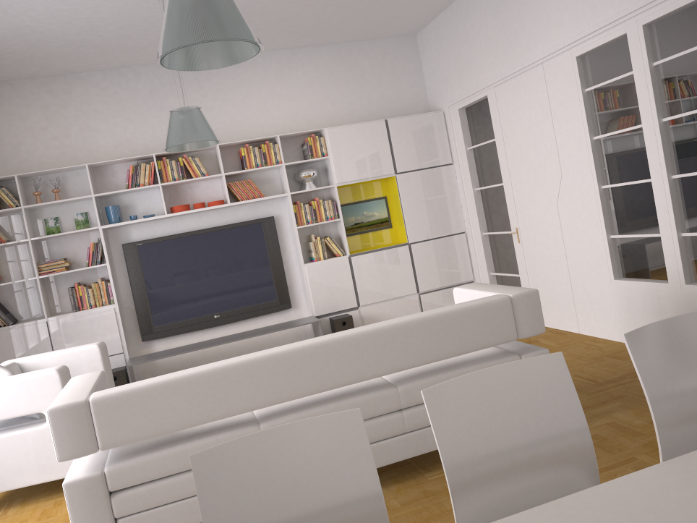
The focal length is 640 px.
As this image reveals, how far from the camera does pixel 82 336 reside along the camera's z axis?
21.5 ft

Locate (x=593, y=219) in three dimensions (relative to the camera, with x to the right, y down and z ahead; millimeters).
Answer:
(2054, -351, 5334)

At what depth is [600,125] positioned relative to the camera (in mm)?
5078

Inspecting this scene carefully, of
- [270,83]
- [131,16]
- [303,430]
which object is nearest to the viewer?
[303,430]

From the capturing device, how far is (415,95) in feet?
25.9

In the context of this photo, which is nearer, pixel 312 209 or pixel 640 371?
pixel 640 371

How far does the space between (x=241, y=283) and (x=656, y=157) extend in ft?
14.5

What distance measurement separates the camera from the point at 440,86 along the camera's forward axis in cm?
753

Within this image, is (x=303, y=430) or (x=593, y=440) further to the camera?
(x=593, y=440)

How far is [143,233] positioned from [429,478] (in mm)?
4655

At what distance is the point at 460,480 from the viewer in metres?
1.81

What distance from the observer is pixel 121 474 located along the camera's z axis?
3.07 m

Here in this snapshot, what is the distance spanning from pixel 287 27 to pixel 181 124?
2180 mm

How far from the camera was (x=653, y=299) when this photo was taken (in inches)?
191

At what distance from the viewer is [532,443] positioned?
1.90m

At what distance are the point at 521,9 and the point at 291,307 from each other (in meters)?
3.94

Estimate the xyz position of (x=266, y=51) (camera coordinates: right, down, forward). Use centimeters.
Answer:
(-95, -243, 738)

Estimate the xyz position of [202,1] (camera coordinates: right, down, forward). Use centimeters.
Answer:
(-60, -106, 260)

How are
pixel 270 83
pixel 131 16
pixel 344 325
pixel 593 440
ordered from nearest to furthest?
1. pixel 593 440
2. pixel 131 16
3. pixel 344 325
4. pixel 270 83

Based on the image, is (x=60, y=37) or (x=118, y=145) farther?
(x=118, y=145)

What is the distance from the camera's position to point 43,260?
6.73 meters

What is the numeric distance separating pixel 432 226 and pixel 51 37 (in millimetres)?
4375

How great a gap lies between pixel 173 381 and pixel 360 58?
219 inches
